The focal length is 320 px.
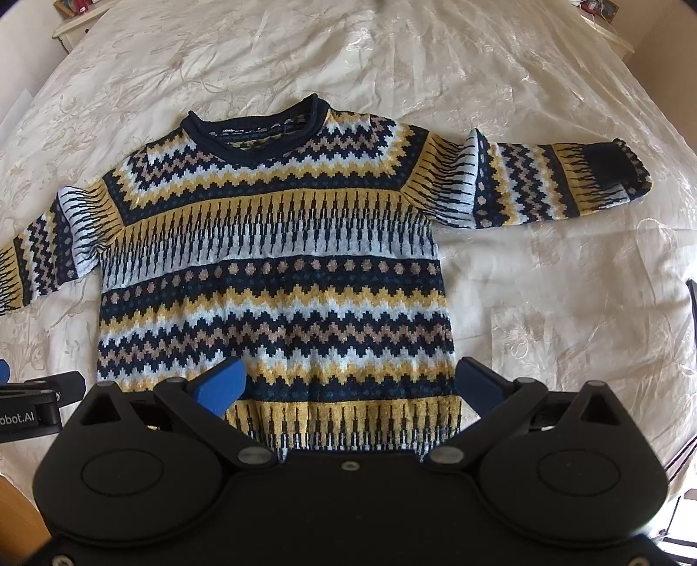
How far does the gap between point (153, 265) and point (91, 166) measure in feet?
0.767

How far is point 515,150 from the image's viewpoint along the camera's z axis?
371mm

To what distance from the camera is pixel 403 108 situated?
0.396m

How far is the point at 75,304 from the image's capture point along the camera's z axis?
29.3 centimetres

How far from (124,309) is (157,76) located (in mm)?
421

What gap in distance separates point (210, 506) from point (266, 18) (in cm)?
74.1

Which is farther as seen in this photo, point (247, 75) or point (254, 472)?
point (247, 75)

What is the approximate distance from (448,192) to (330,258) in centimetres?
15.8

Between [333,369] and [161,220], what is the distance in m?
0.265

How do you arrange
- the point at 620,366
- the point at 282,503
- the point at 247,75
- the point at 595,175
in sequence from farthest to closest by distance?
the point at 247,75 > the point at 595,175 > the point at 620,366 > the point at 282,503

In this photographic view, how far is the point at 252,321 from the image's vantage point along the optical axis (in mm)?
294

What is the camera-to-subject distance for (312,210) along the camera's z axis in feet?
1.124

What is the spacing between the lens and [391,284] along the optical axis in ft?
1.060

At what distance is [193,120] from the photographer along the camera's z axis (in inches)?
14.06

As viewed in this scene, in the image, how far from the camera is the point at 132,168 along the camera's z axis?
1.130 ft

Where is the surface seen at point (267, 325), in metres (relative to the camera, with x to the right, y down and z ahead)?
(-0.079, 0.036, 0.295)

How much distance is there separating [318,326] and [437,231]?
16.8 cm

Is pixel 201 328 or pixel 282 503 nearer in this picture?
pixel 282 503

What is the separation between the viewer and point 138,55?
1.395 feet

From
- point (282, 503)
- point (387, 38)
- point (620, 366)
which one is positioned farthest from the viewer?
point (387, 38)

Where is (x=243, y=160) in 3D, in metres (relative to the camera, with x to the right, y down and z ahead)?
(-0.135, -0.155, 0.362)

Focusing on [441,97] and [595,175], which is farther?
[441,97]

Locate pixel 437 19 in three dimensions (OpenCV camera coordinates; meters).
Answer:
(0.186, -0.587, 0.513)
